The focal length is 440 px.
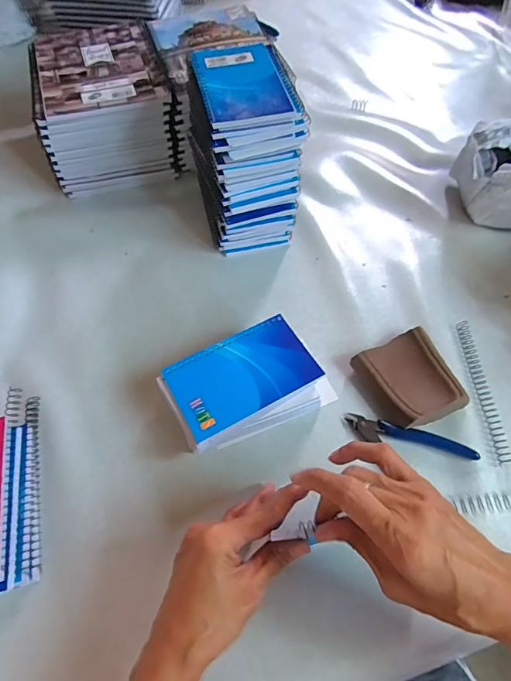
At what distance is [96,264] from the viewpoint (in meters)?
0.542

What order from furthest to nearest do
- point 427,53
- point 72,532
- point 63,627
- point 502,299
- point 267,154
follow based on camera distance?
1. point 427,53
2. point 502,299
3. point 267,154
4. point 72,532
5. point 63,627

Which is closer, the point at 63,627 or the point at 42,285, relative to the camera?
the point at 63,627

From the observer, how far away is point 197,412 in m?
0.381

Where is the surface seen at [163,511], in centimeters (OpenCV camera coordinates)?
(-7.9, 14.8, 37.6)

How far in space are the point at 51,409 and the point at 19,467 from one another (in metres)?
0.064

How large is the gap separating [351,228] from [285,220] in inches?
3.82

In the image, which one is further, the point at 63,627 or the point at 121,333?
the point at 121,333

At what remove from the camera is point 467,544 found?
25.0 cm

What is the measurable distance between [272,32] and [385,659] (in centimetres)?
97.3

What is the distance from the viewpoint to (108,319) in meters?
0.495

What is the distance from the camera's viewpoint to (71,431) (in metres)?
0.416

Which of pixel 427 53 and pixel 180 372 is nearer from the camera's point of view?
pixel 180 372

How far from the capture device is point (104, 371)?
1.499 ft

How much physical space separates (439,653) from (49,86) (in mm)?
707

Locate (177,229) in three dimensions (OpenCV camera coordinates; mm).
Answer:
(-101, -144, 565)

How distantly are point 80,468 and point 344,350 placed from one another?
0.283 meters

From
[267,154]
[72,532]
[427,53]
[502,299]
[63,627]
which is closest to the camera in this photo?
[63,627]

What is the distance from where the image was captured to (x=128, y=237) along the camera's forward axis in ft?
1.848

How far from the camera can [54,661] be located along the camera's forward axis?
32.2 centimetres

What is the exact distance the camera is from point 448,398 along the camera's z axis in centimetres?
41.2

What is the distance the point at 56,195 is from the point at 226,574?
0.541 m

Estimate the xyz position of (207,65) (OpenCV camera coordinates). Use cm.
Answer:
(-5.1, -28.9, 45.7)
